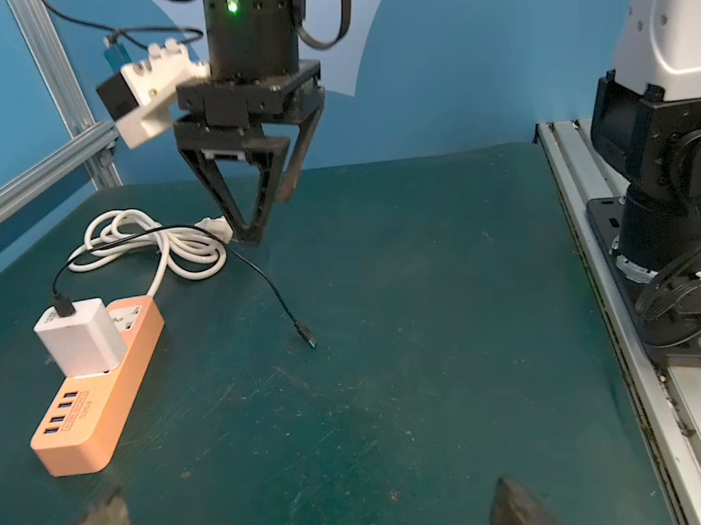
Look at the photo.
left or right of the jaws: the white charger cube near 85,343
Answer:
left
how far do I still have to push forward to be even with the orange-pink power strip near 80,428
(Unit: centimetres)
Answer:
approximately 16.7 cm
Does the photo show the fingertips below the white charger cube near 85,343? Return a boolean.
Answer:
true
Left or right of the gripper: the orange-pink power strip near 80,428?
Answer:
left
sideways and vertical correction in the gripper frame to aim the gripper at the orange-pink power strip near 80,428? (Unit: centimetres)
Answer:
left: 16.0 cm, down: 17.8 cm
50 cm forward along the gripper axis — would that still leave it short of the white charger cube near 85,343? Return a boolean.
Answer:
false
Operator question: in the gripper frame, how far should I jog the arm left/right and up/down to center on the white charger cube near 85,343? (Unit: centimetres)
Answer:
left: 17.0 cm, down: 14.7 cm
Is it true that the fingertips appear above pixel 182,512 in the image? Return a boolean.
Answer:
true
